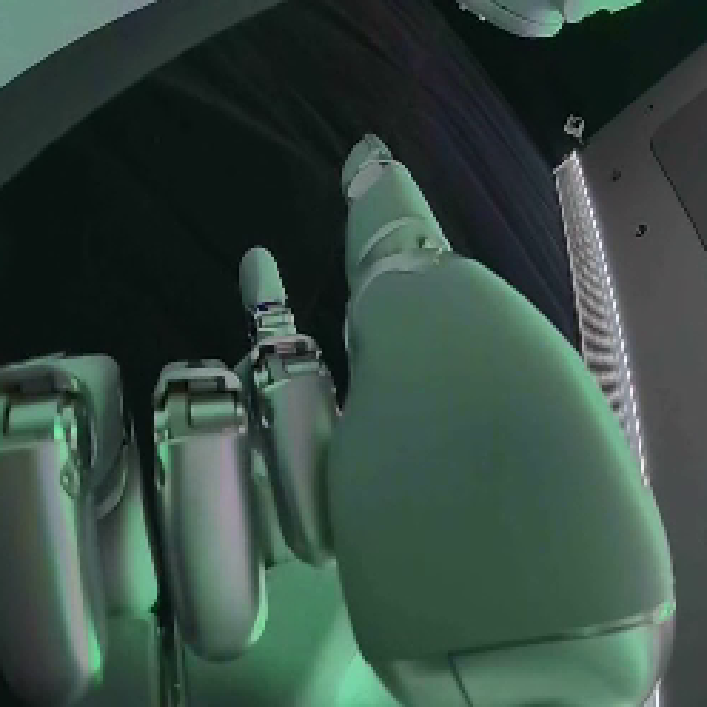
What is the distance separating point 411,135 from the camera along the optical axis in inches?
47.02

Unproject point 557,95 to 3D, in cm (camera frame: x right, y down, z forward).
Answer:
(149.0, -150.2, 230.5)

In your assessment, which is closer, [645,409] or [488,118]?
[645,409]

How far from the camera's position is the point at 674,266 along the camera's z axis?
130.9 centimetres

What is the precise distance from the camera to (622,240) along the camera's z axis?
1643 millimetres

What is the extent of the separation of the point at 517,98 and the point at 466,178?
1.585 m

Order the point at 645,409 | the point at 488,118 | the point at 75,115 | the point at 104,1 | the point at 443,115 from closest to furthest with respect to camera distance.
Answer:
1. the point at 104,1
2. the point at 75,115
3. the point at 645,409
4. the point at 443,115
5. the point at 488,118

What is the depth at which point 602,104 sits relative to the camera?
87.01 inches

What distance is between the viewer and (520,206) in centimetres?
169.7

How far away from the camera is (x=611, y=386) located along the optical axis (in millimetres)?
1328

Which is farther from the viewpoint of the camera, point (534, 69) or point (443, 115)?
point (534, 69)

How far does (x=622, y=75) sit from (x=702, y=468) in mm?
2371

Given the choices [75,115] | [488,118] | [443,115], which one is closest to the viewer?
[75,115]

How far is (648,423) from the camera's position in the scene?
1.122 m

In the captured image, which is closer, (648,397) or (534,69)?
(648,397)

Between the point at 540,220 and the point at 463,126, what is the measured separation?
630mm

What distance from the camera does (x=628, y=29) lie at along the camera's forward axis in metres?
1.861

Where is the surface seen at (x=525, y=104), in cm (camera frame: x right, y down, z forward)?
(126.7, -146.3, 240.4)

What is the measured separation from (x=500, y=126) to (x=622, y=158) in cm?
84.9

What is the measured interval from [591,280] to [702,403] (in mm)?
861

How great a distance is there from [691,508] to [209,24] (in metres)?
1.475

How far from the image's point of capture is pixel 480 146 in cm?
162.6

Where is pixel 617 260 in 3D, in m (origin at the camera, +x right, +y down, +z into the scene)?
(1.322, -0.359, 1.623)
